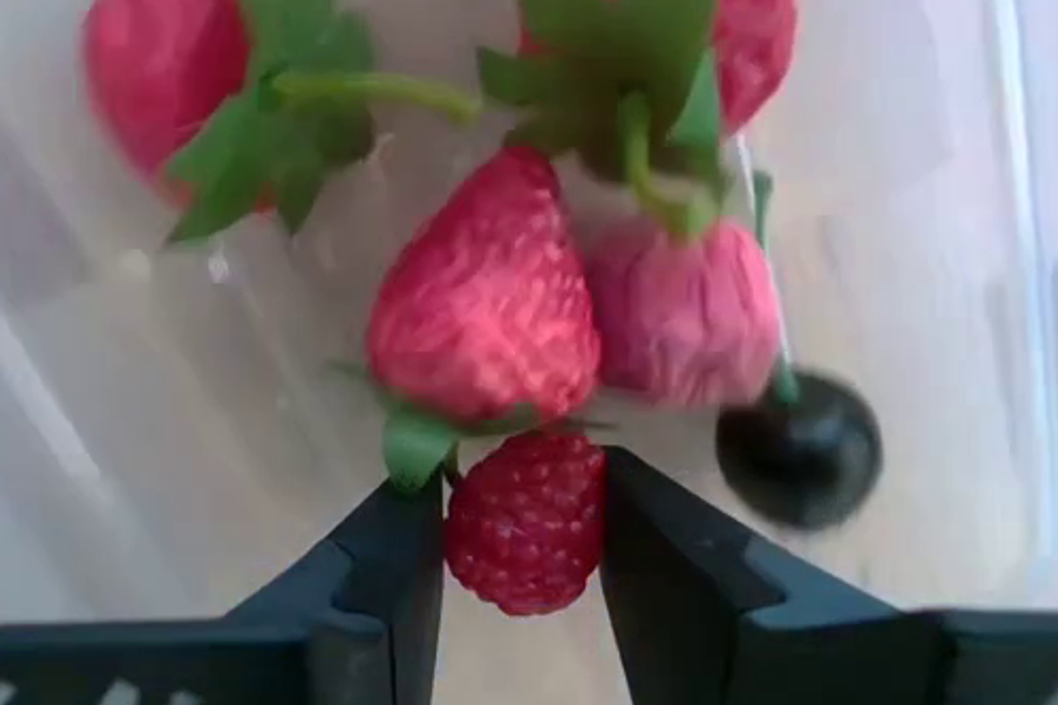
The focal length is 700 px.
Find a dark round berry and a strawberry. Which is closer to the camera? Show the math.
Dark round berry: at (801, 454), depth ≈ 10.6 cm
Strawberry: at (486, 316), depth ≈ 8.4 cm
Comparison: 8.4 < 10.6
Closer: strawberry
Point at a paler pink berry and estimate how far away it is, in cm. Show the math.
Location: (684, 314)
Opposite edges: (600, 327), (777, 301)
Apparent size = √((777 − 600)² + (327 − 301)²) = 179 px
True size ≈ 2.3 cm
Depth = focal length × true size ÷ apparent size = 700 × 2.3 ÷ 179 = 9.0 cm
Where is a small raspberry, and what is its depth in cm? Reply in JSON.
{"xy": [526, 522], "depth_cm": 9.2}
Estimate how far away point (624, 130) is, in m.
0.085
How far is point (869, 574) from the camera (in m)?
0.134
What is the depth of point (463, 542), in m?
0.095
